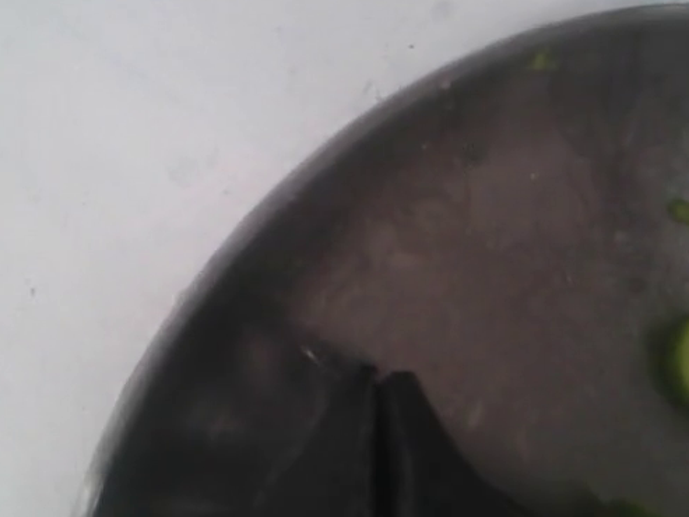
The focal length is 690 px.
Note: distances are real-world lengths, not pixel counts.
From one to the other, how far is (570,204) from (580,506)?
0.202 feet

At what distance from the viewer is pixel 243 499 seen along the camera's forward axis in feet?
0.434

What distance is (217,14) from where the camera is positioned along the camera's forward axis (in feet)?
0.495

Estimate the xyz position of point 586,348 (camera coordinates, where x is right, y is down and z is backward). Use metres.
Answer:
(0.050, 0.019, -0.142)

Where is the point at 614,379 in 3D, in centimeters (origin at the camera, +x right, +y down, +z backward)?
(5.6, 2.5, -14.2)

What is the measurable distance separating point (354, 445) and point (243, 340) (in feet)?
0.164

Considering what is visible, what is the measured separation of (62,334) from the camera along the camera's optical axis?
0.459 feet

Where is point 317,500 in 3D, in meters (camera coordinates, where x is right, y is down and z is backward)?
(-0.003, 0.027, -0.079)

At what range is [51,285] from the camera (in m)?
0.141

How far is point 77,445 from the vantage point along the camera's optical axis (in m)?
0.137

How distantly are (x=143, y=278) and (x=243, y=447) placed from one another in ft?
0.131

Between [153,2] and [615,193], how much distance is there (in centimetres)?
10.8

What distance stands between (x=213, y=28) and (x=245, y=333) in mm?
67

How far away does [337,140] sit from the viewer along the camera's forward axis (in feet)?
0.467

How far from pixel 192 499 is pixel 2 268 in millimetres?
59

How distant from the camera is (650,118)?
148 mm

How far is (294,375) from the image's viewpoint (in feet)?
0.445

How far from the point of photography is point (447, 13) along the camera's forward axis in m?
0.152
